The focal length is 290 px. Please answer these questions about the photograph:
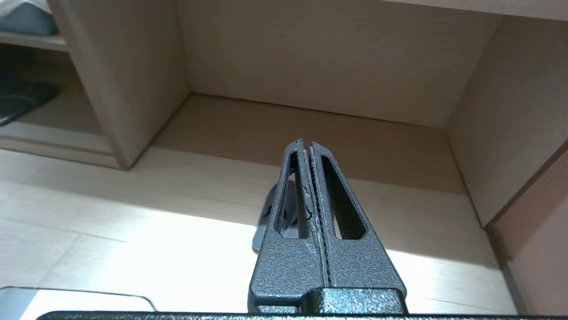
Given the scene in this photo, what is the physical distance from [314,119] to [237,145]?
36.3 centimetres

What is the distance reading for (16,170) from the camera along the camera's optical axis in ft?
3.109

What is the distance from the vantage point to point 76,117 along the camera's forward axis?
1.055 meters

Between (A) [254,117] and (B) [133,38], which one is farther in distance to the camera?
(A) [254,117]

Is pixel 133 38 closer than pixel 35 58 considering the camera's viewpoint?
Yes

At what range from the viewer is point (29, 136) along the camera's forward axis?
96.5 cm

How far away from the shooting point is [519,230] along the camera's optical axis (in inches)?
29.68

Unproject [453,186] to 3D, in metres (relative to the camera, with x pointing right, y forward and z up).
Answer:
(0.599, 1.009, -0.091)

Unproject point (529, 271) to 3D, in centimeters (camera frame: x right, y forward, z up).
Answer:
(61.0, 70.6, -27.6)

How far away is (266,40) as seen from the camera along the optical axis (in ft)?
3.710

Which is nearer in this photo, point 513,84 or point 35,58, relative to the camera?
point 513,84

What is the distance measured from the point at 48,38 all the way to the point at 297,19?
0.760 meters

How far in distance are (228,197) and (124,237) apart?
31.1 cm

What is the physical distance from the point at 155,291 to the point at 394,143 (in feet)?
3.194

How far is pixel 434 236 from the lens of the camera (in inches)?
33.74

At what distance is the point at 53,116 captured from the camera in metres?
1.048

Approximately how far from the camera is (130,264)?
748 millimetres

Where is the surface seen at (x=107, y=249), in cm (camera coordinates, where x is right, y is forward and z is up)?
(-48.1, 77.2, -24.1)

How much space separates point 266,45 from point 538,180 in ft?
3.207

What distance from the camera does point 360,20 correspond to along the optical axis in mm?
1026

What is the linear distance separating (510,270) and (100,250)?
110.3 cm
